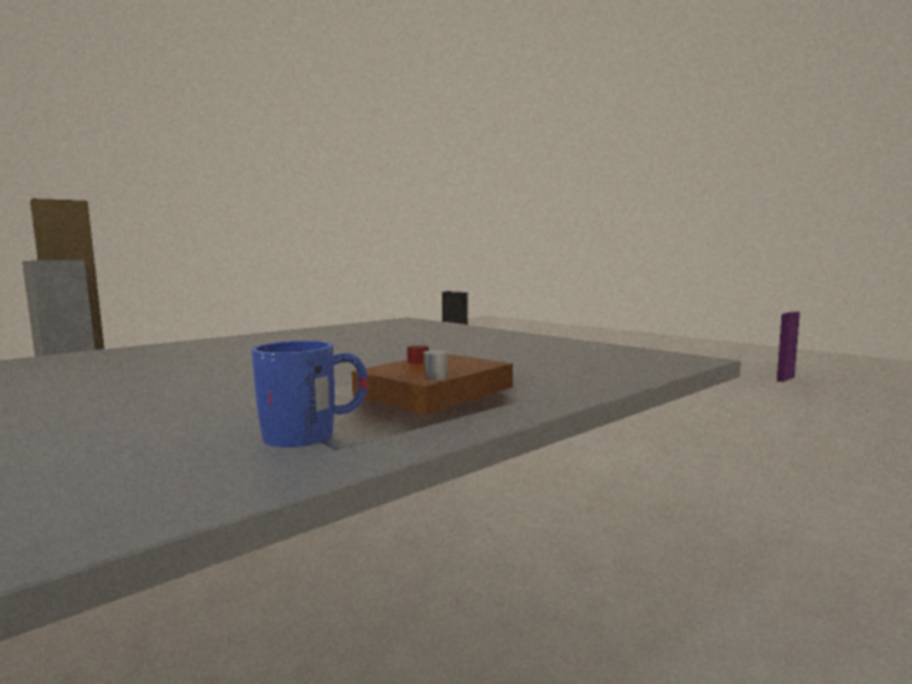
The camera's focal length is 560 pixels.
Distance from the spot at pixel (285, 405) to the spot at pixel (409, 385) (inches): 7
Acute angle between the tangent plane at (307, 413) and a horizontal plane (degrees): 86
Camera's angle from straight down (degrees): 81
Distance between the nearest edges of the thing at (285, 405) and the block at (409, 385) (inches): 3
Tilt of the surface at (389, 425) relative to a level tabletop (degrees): 0
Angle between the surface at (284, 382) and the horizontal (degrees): 89
